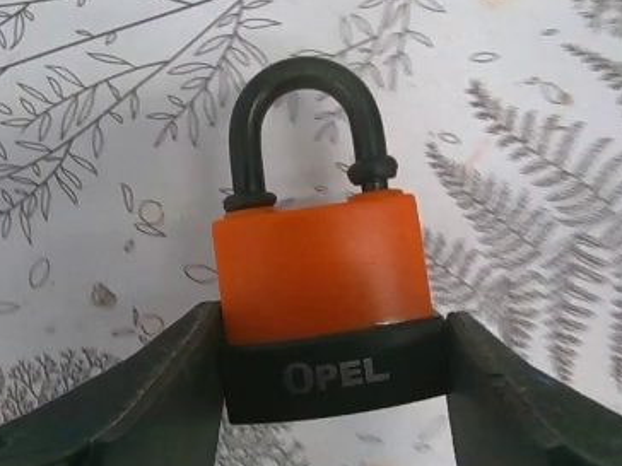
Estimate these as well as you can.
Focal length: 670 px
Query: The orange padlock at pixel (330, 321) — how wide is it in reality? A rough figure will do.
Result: Around 4 cm.
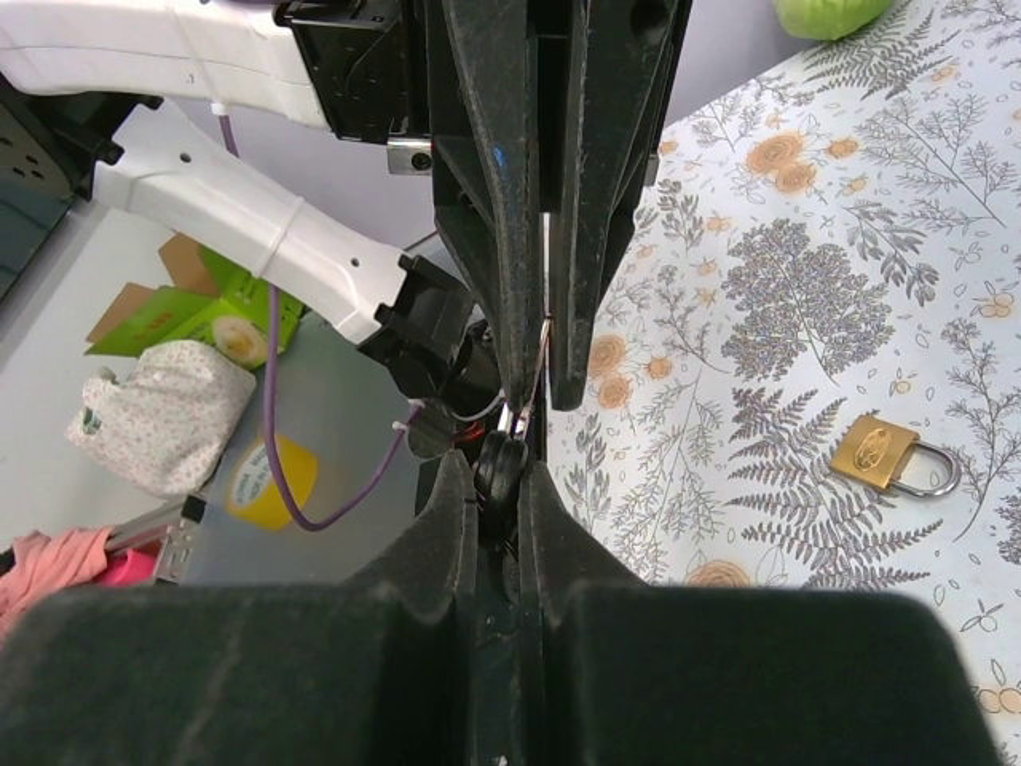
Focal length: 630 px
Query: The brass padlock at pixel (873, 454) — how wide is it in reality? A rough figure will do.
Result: Around 3 cm.
